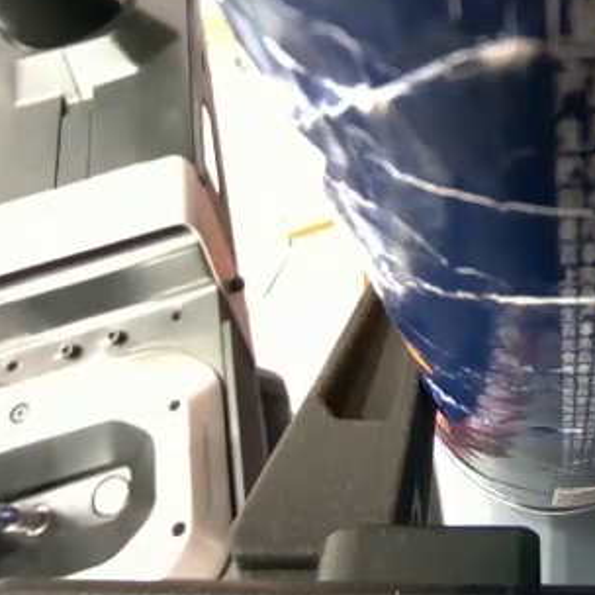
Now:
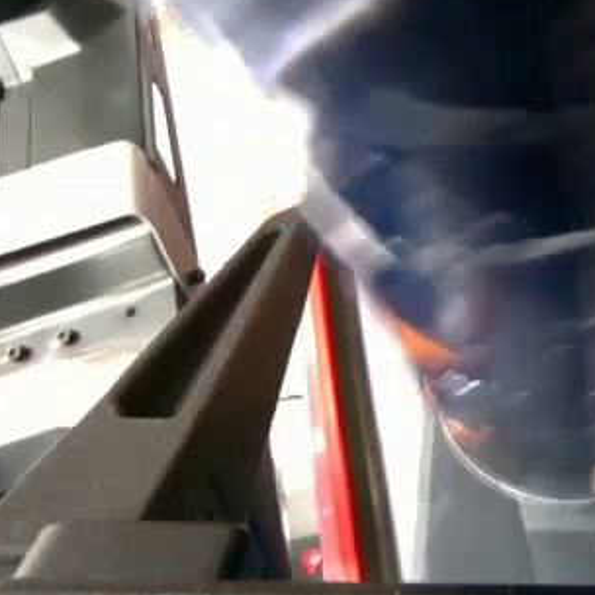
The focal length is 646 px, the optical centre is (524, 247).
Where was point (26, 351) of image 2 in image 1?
[77, 349]
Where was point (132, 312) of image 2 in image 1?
[177, 315]
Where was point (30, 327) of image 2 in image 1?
[82, 327]
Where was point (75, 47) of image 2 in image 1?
[133, 69]
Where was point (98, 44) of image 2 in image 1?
[155, 66]
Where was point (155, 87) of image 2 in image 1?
[204, 107]
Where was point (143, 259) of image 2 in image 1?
[190, 266]
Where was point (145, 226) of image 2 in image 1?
[193, 235]
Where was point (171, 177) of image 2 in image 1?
[215, 189]
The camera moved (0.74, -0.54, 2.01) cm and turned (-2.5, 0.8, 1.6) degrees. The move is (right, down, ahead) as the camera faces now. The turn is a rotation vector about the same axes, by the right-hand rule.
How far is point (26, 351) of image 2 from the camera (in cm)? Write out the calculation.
In image 1: (77, 349)
Lens distortion: small
Without the rotation = (77, 349) rotated by (2.5, -0.8, -1.6) degrees = (69, 334)
Disparity in x = 69 − 26 = 43 px
Pixels from centre = 69 − 524 = -455 px
Depth = (focal length × move right − pixels from centre × move ahead) ÷ disparity = (646 × 0.74 − (-455) × 2.01) ÷ 43 = (478.04 − (-914.55)) ÷ 43 = 1392.59 ÷ 43 = 32.4 cm
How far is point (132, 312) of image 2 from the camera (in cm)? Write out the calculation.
In image 1: (177, 315)
Lens distortion: small
Without the rotation = (177, 315) rotated by (2.5, -0.8, -1.6) degrees = (168, 297)
Disparity in x = 168 − 132 = 36 px
Pixels from centre = 168 − 524 = -356 px
Depth = (focal length × move right − pixels from centre × move ahead) ÷ disparity = (646 × 0.74 − (-356) × 2.01) ÷ 36 = (478.04 − (-715.56)) ÷ 36 = 1193.6 ÷ 36 = 33.2 cm
